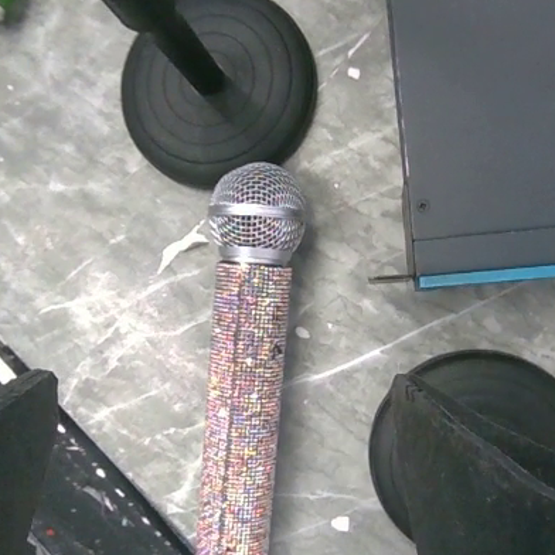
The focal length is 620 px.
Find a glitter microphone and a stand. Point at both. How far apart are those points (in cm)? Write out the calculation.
Glitter microphone: at (256, 210), depth ≈ 29.4 cm
Stand: at (218, 75), depth ≈ 31.8 cm
Offset in the image plane ≈ 7.6 cm
Depth offset = 31.8 − 29.4 = 2.4 cm
Distance = √(offset in the image plane² + depth offset²) = √(7.6² + 2.4²) = 8.0 cm
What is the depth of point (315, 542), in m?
0.339
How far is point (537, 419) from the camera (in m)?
0.296
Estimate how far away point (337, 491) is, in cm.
33.6
